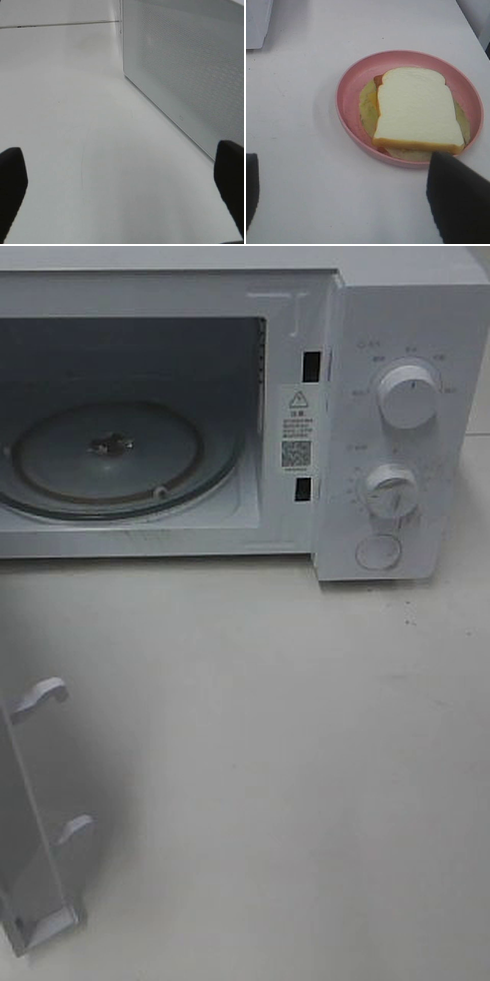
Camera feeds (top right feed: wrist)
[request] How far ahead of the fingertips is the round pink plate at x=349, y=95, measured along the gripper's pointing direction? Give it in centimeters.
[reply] 32.3 cm
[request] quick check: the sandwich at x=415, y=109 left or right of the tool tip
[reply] right
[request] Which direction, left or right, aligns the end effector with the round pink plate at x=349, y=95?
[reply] right
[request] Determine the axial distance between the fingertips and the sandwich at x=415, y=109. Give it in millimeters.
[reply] 246 mm
